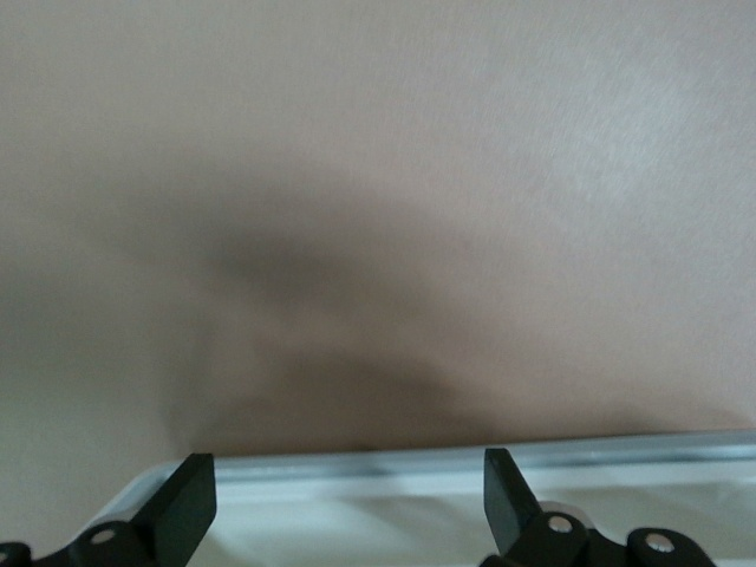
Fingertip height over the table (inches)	1.8
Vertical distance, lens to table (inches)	7.3
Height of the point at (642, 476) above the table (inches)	0.6
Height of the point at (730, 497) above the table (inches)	0.7
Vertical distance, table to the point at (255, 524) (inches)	0.9
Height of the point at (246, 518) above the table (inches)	0.9
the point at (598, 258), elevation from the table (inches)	0.0
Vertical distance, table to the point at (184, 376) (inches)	0.0
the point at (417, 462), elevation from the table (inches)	0.6
